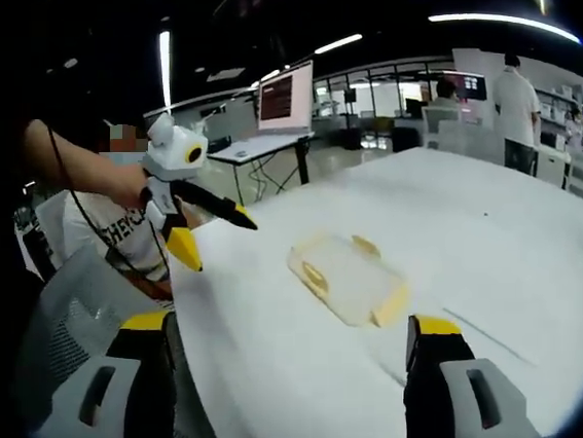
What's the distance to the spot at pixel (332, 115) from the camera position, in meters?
Around 4.860 m.
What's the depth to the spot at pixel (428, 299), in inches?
It's 8.8 in away.
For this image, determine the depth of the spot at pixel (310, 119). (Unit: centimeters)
62.4 cm or so.
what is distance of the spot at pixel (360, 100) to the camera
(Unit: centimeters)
Around 450.5 cm.
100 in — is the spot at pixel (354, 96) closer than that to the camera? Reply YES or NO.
NO
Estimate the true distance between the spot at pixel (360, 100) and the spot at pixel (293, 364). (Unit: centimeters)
About 551.0 cm.
